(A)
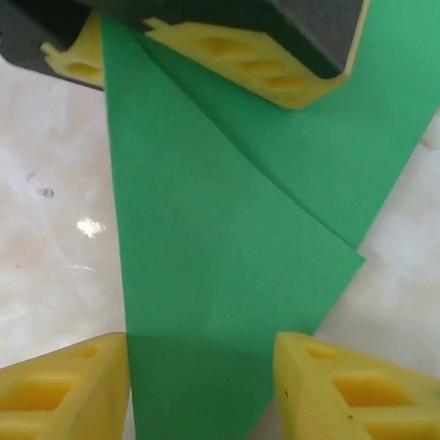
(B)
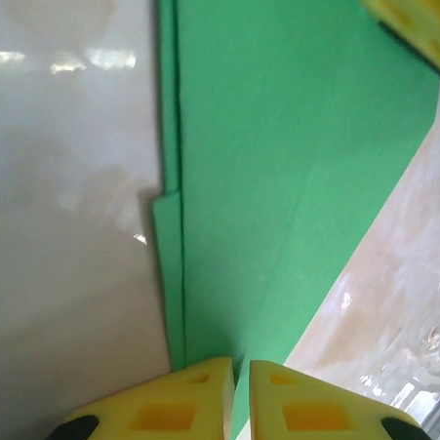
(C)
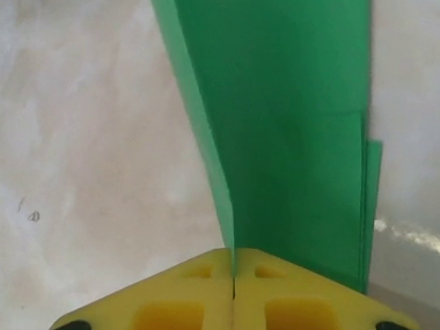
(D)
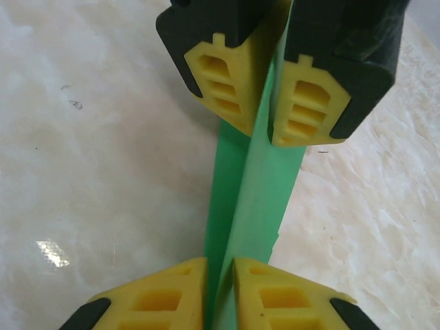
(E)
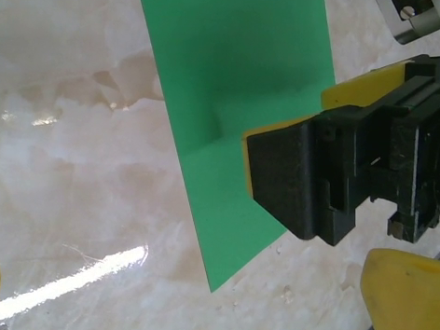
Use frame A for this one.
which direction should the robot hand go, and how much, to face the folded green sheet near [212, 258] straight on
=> 0.2 centimeters to the right / 1.2 centimeters up
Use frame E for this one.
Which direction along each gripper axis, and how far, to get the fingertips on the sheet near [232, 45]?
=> 3.3 centimeters to the right / 1.7 centimeters up / 17.1 centimeters forward
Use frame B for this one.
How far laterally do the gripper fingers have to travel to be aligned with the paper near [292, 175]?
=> 1.1 centimeters to the right
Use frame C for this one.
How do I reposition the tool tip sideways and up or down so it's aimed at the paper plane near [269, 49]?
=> 0.8 centimeters to the right / 3.3 centimeters up
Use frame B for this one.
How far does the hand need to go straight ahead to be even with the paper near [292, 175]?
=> About 1.3 centimeters
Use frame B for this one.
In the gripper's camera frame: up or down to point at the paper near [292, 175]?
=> Up
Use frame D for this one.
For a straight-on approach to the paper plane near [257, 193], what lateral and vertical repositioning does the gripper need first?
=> 1.5 centimeters to the right / 1.3 centimeters up
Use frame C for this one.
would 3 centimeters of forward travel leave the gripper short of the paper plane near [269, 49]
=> Yep
